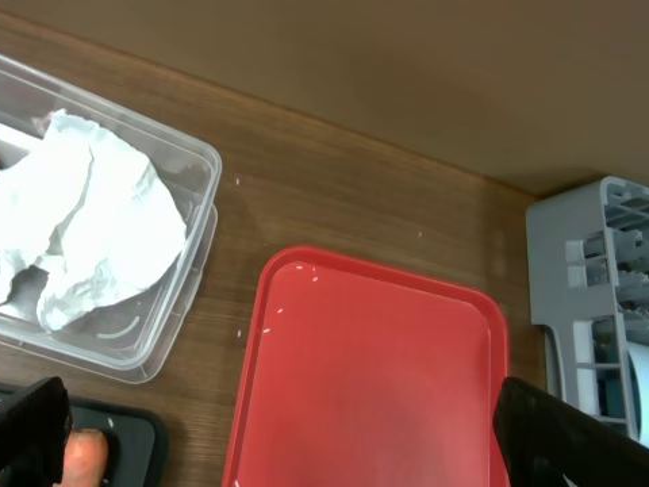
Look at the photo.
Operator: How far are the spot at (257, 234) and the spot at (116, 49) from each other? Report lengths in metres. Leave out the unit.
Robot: 0.253
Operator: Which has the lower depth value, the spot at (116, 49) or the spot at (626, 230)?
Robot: spot at (116, 49)
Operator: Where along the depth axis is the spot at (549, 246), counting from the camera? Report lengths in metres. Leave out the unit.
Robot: 0.564
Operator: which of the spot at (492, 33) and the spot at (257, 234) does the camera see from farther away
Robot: spot at (257, 234)
